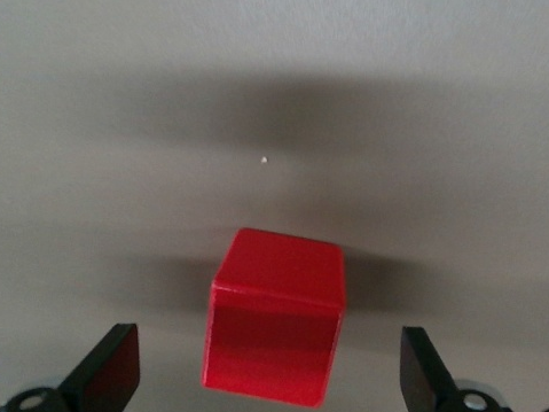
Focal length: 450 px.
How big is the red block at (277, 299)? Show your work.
Actual size ≈ 6.5 cm
Edges: (259, 396), (289, 237)
Size in the image = √((289 − 259)² + (396 − 237)²) = 162 px
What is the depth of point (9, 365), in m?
0.237
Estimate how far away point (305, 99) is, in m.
0.188
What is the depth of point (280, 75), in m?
0.186
